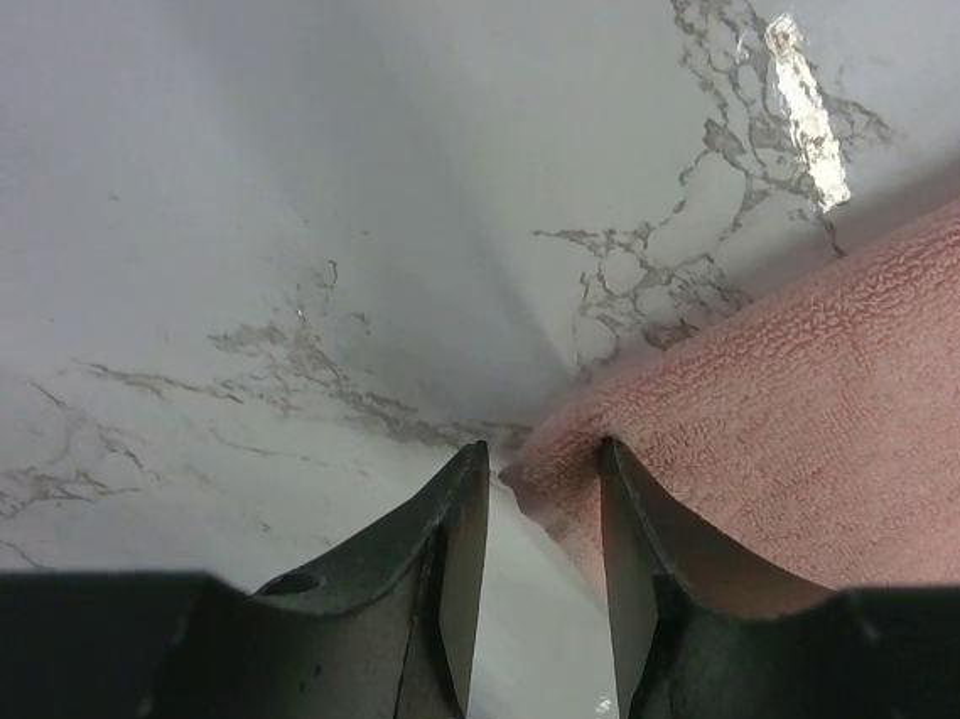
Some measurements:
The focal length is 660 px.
**Question:** is the towel at [871, 427] more right than the gripper fingers
**Answer:** Yes.

**Question:** Distance of the towel at [871, 427] from the lens? A rough figure will do.
**Answer:** About 0.15m from the camera.

